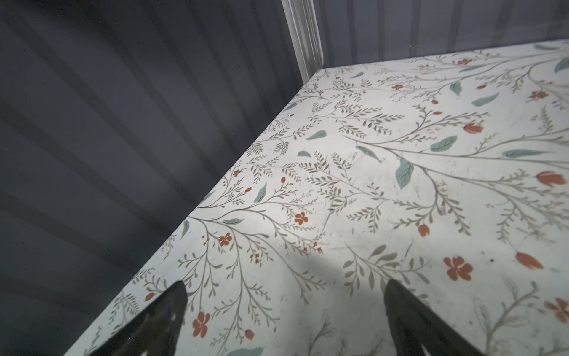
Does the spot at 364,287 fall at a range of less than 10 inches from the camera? Yes
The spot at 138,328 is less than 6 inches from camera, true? Yes
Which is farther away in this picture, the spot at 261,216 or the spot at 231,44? The spot at 231,44
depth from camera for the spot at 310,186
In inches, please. 9.3 inches
